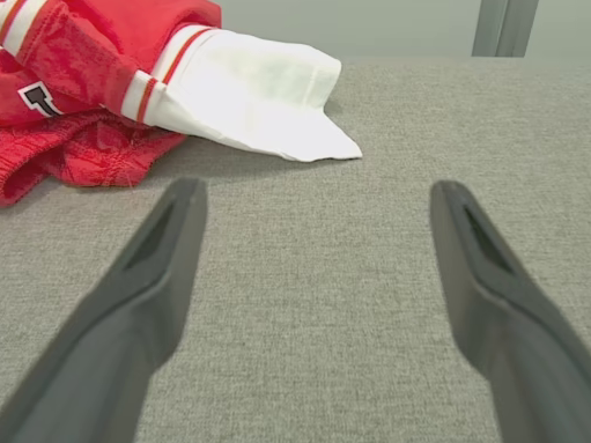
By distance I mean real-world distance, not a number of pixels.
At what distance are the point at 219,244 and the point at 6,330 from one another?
0.10 m

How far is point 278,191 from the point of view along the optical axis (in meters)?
0.30

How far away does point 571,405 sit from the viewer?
66 mm

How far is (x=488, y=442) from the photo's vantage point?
0.656 ft

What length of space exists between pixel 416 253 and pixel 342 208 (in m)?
0.04

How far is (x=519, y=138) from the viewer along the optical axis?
0.34 metres

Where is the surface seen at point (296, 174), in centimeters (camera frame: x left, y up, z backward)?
(-0.1, 2.6, -30.9)

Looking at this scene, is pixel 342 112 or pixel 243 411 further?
pixel 342 112

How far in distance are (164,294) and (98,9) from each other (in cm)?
27.7

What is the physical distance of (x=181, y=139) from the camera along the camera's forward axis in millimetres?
314

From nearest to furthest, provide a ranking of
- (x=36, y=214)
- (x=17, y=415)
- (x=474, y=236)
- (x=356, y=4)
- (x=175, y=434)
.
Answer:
(x=17, y=415)
(x=474, y=236)
(x=175, y=434)
(x=36, y=214)
(x=356, y=4)

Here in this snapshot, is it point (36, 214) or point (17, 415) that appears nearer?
point (17, 415)

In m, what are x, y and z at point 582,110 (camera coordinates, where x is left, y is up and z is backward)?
(-0.191, 0.074, -0.366)

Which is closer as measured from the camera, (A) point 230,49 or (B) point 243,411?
(B) point 243,411

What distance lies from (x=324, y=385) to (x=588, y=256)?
13.9 centimetres

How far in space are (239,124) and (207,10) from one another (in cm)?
9.9

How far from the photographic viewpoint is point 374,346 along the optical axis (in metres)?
0.23

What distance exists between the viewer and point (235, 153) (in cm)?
32.6

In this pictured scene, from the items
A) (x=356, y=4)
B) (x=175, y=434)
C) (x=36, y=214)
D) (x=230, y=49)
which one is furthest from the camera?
(x=356, y=4)

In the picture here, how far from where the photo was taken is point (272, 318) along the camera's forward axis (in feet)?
0.78

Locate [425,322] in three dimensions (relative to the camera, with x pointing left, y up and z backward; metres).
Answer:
(-0.053, -0.041, -0.235)

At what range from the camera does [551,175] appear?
305mm
